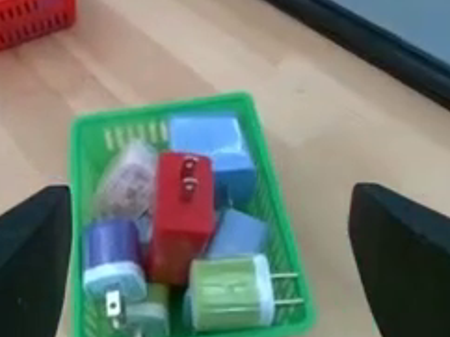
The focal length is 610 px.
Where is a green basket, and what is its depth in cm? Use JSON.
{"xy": [103, 131], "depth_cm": 37.2}
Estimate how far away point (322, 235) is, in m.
0.365
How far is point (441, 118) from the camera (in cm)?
41.4
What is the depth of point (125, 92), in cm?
46.8
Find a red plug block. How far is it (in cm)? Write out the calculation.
Position in the image: (183, 226)
Edge pixels: (153, 216), (214, 223)
Size in the image = √((214 - 153)² + (223 - 216)²) = 61 px
Actual size ≈ 2.9 cm
Depth = focal length × actual size / size in the image = 610 × 2.9 / 61 = 29.0 cm
